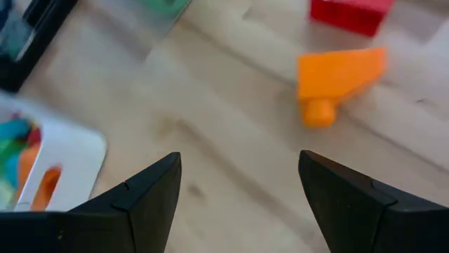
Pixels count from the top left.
Sideways, where's the orange block at (x=337, y=76) compared to the fingertips (inches)? Answer in JSON. Positive means right.
Answer:
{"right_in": 3.1}
Distance of the orange block at (x=337, y=76) from the lens (inches)? Answer in JSON.
Answer:
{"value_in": 7.0}
Compute the up-down displacement of the orange block at (x=337, y=76) from the gripper's pointing axis in the gripper's own frame. (Unit: inches) Answer in JSON. Count up as positive.
Answer:
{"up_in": 1.1}
